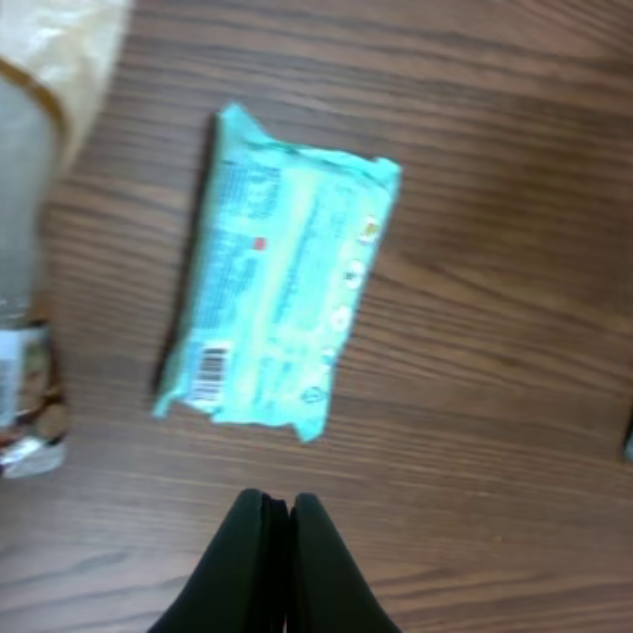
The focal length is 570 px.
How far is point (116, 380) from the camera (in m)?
0.246
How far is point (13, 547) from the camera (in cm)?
24.9
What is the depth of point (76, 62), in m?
0.207
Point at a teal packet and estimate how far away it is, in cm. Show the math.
Pixel: (298, 203)
Edges: (249, 423), (309, 148)
Span in pixels = √((309 - 249)² + (423 - 148)²) = 281 px
True span ≈ 12.0 cm
Depth = focal length · true span / span in pixels = 570 · 12.0 / 281 = 24.3 cm
